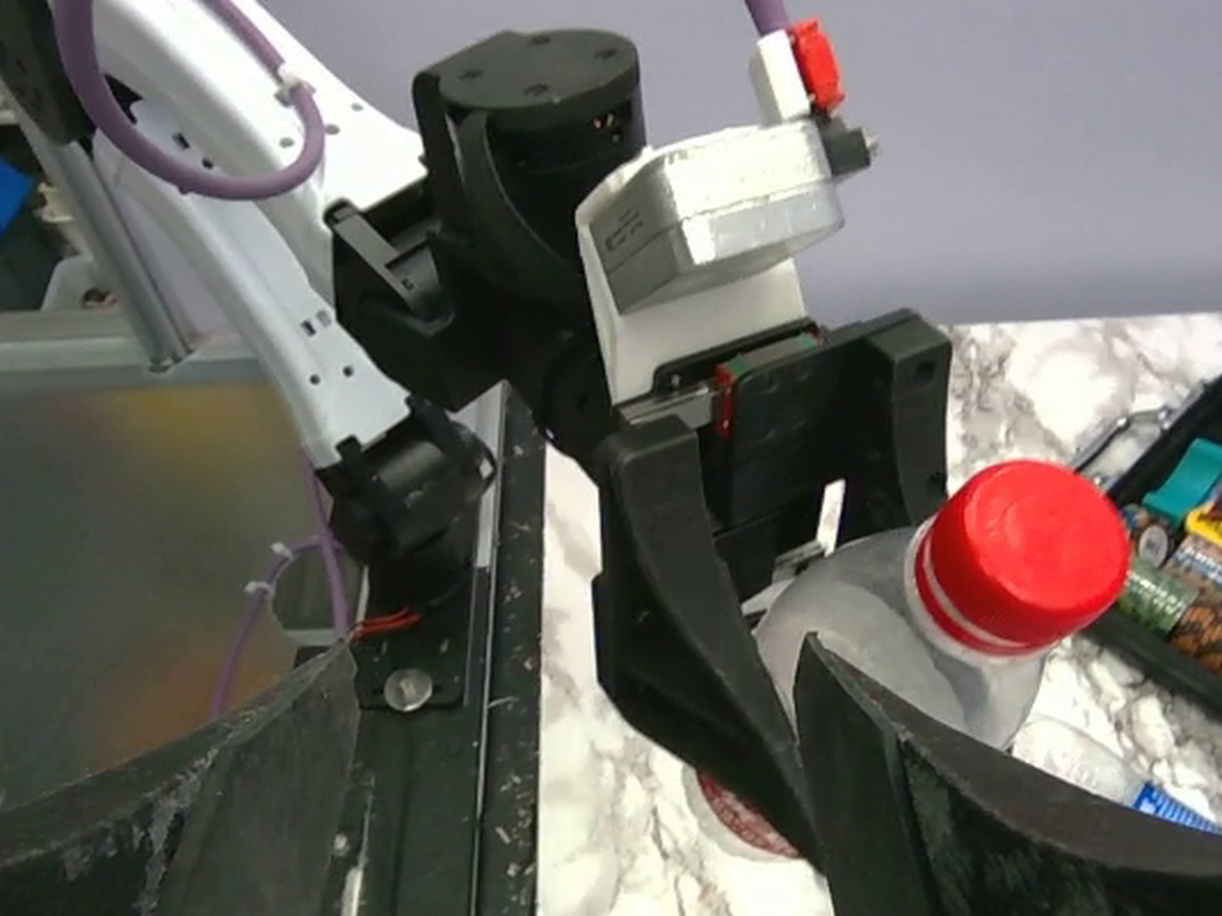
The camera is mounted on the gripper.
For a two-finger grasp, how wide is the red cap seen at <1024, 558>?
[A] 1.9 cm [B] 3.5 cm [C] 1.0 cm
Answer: B
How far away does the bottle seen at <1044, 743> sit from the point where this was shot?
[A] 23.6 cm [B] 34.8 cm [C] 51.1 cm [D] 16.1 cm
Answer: C
